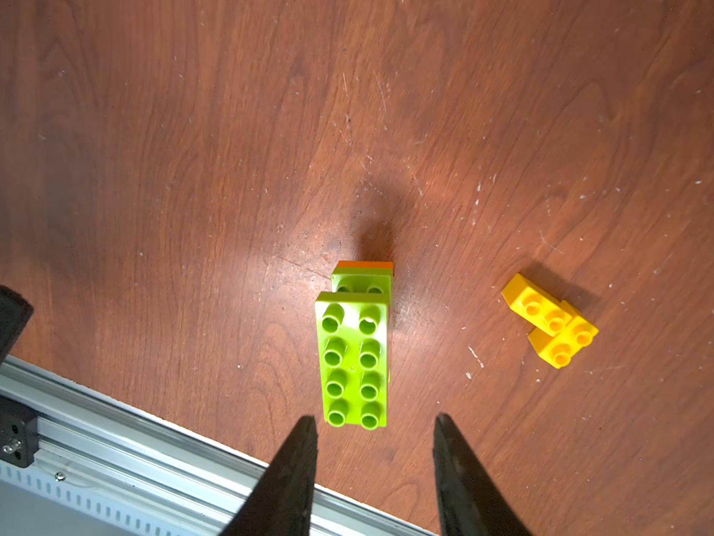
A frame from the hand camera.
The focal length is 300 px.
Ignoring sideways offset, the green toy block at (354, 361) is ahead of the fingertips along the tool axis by 4cm.
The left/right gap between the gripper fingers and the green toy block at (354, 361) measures 1cm to the left.
